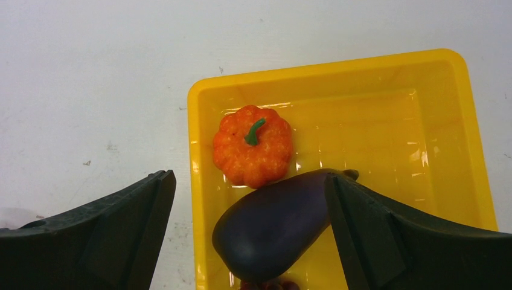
Which direction and how far sideways to align the fingertips with the dark purple eggplant near 272,223?
0.018 meters to the right.
How far off is the yellow rectangular tray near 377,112 from whoever took this picture?
A: 1.092 meters B: 0.142 meters C: 0.280 meters D: 0.553 meters
C
How far sideways must you move the gripper to be aligned with the yellow rectangular tray?
A: 0.136 meters to the right B: 0.136 meters to the left
A
Please estimate how far the dark purple eggplant near 272,223 lies ahead of the gripper tips along its pointing axis.
0.008 meters.
